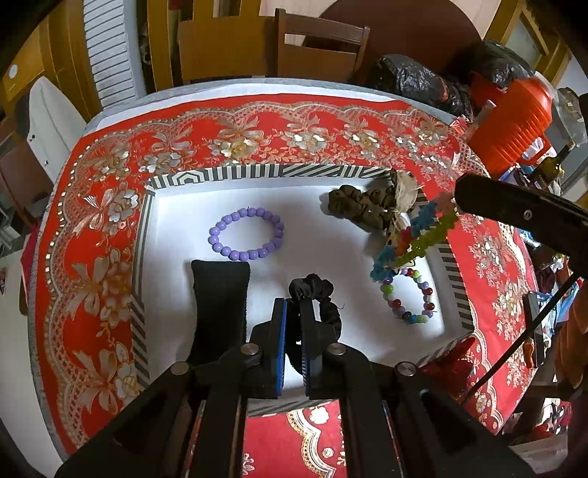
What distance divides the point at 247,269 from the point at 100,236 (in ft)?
0.629

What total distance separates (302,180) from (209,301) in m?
0.167

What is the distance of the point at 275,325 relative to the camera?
94 mm

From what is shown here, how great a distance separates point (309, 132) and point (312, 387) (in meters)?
0.347

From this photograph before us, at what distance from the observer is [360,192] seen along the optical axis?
25.4 centimetres

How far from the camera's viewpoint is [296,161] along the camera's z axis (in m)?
0.290

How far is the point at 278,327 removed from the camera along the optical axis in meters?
0.093

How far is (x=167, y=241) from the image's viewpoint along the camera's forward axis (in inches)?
8.12

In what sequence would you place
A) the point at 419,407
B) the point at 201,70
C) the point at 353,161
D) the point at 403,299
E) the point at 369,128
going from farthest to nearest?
the point at 201,70 → the point at 369,128 → the point at 353,161 → the point at 403,299 → the point at 419,407

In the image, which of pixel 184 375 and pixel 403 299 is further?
pixel 403 299

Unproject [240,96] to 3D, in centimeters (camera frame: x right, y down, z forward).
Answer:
(-10.3, -29.0, 35.5)

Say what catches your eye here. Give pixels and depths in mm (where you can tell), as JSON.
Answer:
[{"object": "purple bead bracelet", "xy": [246, 234]}, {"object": "white tray", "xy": [257, 177], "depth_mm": 238}, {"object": "black scrunchie", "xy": [320, 294]}, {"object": "orange container", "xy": [511, 125]}, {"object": "multicolour bead bracelet", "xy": [408, 298]}, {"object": "olive scrunchie", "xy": [362, 208], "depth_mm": 243}]

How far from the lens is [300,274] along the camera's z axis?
21.6 cm

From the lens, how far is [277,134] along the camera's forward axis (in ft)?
1.023

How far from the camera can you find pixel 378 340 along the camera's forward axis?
0.653 feet

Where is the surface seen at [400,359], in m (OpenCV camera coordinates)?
(0.109, 0.115, 0.193)

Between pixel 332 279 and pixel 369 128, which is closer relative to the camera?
pixel 332 279

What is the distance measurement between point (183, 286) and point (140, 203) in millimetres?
126
